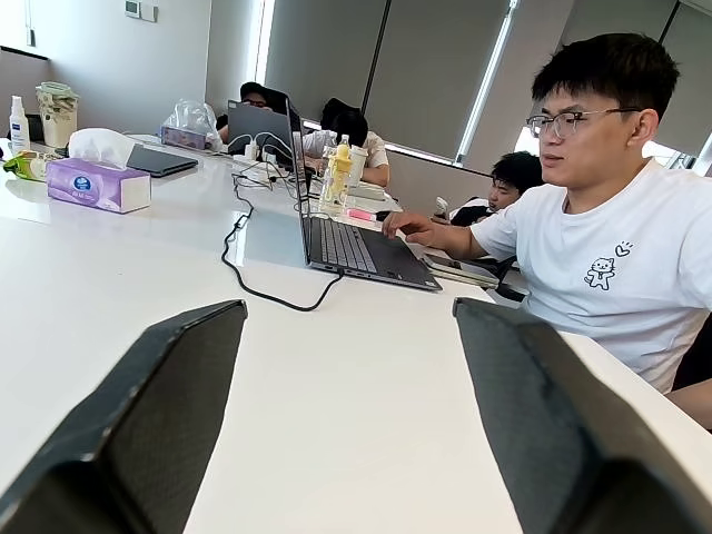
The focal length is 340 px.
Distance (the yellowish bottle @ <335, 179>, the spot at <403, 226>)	25.4 cm
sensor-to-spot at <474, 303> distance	9.4 cm
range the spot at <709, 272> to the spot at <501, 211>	49.1 cm
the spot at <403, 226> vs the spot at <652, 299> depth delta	24.3 cm
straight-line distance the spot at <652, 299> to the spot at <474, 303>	77.3 cm
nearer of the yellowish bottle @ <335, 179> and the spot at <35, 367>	the spot at <35, 367>
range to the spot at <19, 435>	21.2 cm
